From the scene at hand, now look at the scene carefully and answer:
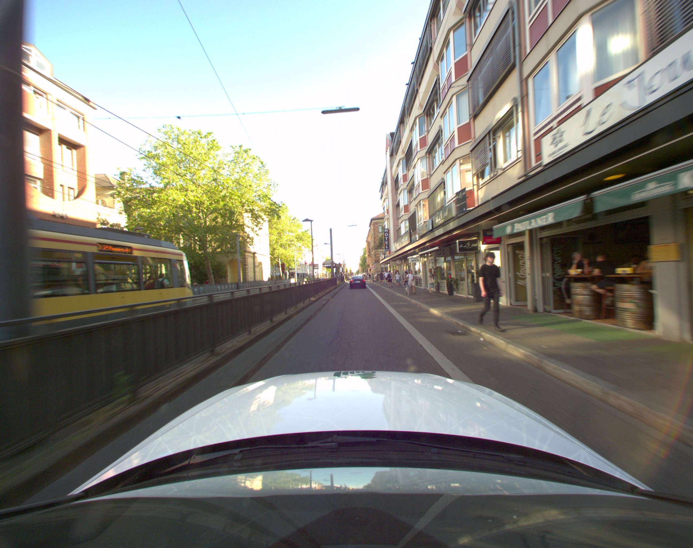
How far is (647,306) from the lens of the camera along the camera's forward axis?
16.9 feet

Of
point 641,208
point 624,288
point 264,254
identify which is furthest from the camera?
point 264,254

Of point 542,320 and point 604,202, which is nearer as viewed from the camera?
point 604,202

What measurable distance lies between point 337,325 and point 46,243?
7.97 m

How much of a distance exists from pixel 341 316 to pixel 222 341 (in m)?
5.51

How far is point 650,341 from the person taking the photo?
4.47m

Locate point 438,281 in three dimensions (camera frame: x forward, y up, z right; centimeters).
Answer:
(1723, -57, 577)

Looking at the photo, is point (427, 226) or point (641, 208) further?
point (427, 226)

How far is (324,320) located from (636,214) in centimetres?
794

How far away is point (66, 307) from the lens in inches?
279

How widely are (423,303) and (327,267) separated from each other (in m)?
24.1

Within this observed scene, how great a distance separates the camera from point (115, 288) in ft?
28.4

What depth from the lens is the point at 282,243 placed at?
61.5 m

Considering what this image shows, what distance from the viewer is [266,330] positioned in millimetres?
6041

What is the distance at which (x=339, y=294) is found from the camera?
2039 cm

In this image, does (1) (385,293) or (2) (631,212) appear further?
(1) (385,293)

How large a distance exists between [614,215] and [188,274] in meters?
15.7

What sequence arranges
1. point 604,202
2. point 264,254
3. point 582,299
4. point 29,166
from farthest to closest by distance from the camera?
point 264,254, point 582,299, point 604,202, point 29,166

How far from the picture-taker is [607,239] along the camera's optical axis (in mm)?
9441

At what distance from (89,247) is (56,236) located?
813 millimetres

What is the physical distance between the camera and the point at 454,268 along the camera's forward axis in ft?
47.4

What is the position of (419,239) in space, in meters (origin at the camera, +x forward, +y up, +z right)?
(17.21, 2.16, 4.51)

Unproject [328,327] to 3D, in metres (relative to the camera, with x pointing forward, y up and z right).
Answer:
(7.55, -1.59, -0.66)
